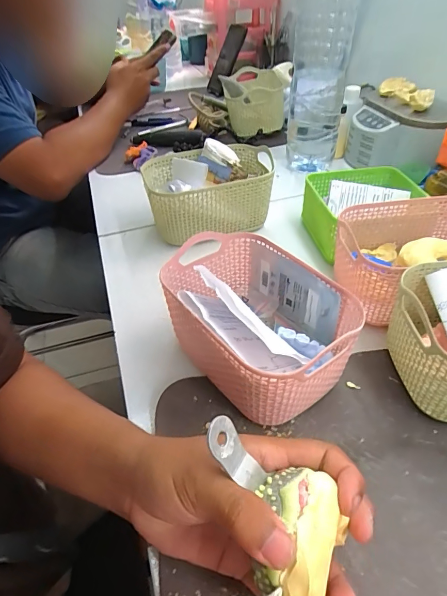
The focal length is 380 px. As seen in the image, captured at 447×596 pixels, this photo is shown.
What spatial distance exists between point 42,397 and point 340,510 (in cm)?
25.1

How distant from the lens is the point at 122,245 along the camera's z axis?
53.1cm

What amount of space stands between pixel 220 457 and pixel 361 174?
459 millimetres

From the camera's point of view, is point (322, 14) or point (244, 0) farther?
point (244, 0)

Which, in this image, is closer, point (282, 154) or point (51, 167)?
point (51, 167)

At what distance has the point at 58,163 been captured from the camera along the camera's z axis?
0.660 meters

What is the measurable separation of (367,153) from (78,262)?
55.2 centimetres

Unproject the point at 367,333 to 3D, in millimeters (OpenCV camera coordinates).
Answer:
(141, 35, 377)

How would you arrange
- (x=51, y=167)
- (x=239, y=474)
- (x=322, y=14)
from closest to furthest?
1. (x=239, y=474)
2. (x=322, y=14)
3. (x=51, y=167)

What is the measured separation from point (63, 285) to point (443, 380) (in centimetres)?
68.5

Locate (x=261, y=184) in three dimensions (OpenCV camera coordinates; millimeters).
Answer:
(48, -143, 483)

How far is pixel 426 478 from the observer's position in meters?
0.282

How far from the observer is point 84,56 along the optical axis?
961 millimetres

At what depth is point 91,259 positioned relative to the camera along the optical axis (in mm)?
740

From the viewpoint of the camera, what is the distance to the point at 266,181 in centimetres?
48.3

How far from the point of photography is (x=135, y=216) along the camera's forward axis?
572mm

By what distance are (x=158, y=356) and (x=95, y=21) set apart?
35.41 inches

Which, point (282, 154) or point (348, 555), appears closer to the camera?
point (348, 555)

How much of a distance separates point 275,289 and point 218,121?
1.685 ft

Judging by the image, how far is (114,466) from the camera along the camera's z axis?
0.255 meters

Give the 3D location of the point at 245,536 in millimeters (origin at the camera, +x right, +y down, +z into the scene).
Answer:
(10, 111, 179)

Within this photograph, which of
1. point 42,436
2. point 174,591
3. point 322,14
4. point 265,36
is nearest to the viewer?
point 174,591

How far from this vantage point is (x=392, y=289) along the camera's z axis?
35.0cm
